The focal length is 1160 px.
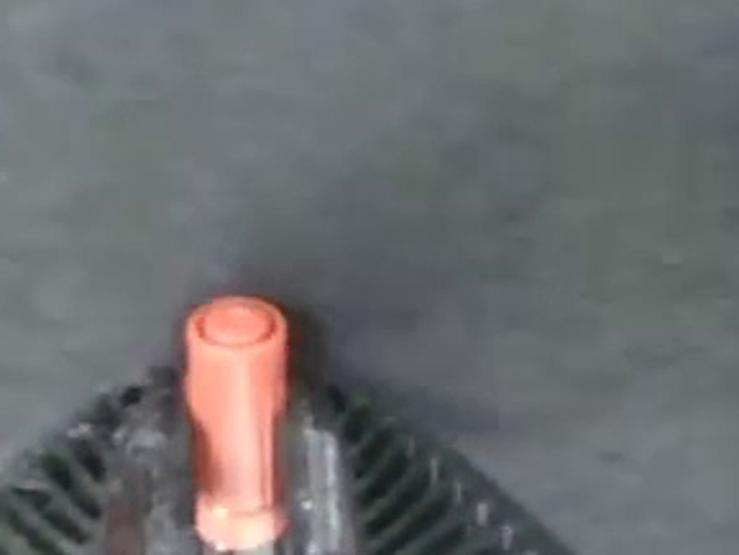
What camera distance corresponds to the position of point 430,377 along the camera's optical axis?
4.69 inches

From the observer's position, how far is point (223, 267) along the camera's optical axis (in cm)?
11.4

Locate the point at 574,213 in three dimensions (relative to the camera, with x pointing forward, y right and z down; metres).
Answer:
(0.108, 0.019, -0.006)

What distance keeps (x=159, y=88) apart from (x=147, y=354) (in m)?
0.030

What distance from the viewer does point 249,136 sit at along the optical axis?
10.6cm

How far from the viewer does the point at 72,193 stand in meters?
0.110

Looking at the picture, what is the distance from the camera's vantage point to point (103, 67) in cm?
10.3

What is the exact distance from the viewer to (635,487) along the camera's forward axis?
0.125 metres

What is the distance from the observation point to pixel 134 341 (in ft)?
0.390

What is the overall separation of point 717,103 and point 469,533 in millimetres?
43

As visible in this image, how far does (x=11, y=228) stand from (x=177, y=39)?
27 mm

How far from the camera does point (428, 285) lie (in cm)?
11.3

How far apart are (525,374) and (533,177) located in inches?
0.88

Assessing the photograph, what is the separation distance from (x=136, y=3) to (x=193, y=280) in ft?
0.094

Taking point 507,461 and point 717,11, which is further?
point 507,461

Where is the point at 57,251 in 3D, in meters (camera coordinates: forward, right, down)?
(0.114, -0.031, -0.003)

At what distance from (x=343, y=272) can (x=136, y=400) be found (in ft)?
0.083

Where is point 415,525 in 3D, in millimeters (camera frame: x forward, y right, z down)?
(104, 4, 22)

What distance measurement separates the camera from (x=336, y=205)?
10.9 centimetres
